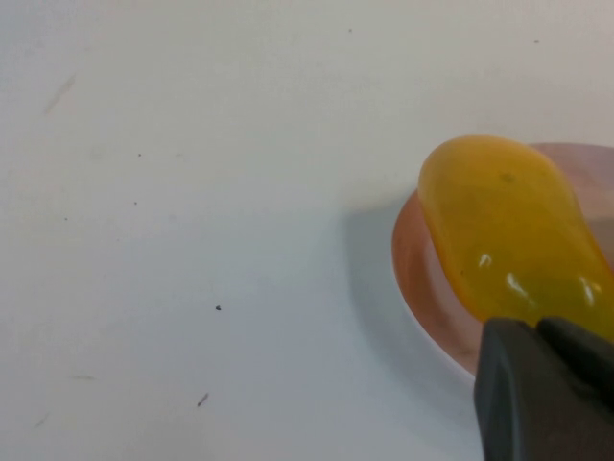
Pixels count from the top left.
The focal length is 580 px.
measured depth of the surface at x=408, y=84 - 0.436 m.
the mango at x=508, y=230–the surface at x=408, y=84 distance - 0.242 m.
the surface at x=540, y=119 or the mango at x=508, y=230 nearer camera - The mango at x=508, y=230.
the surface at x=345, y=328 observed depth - 0.268 m.
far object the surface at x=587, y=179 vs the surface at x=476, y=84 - The surface at x=476, y=84.
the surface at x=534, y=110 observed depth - 0.400 m.
